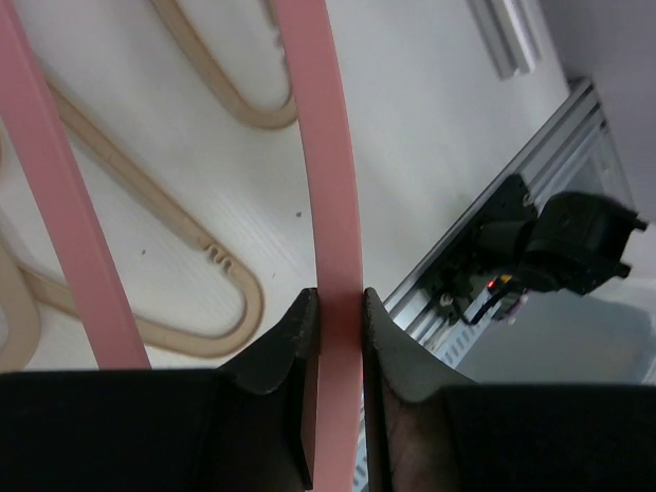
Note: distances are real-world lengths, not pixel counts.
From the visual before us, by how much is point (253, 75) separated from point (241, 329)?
0.204 m

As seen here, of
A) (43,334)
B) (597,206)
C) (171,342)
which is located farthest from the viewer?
(597,206)

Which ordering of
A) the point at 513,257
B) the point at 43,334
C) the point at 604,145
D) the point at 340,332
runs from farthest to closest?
1. the point at 604,145
2. the point at 513,257
3. the point at 43,334
4. the point at 340,332

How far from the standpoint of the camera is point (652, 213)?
0.658m

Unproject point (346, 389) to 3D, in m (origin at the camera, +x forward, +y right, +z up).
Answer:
(0.141, 0.006, -0.049)

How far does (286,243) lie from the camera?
0.355 m

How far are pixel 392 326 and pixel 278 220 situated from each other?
255mm

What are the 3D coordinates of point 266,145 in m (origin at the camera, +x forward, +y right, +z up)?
(0.339, -0.051, 0.082)

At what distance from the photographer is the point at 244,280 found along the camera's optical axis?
0.336m

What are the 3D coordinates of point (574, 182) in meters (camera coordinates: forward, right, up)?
(0.567, 0.344, 0.089)

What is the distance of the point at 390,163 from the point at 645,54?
0.388 m

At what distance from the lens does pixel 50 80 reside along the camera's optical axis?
26.2 centimetres

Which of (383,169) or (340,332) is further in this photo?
(383,169)

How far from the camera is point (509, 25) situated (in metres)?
0.434

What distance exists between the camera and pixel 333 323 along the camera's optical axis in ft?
0.450

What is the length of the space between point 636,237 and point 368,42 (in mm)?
290

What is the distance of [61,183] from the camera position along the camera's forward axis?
0.136 metres

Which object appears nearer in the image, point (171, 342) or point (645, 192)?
point (171, 342)

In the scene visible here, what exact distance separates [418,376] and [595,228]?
13.31 inches

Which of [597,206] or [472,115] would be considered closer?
[597,206]

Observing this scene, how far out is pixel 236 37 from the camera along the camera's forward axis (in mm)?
320

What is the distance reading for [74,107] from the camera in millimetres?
269

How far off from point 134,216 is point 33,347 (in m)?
0.104
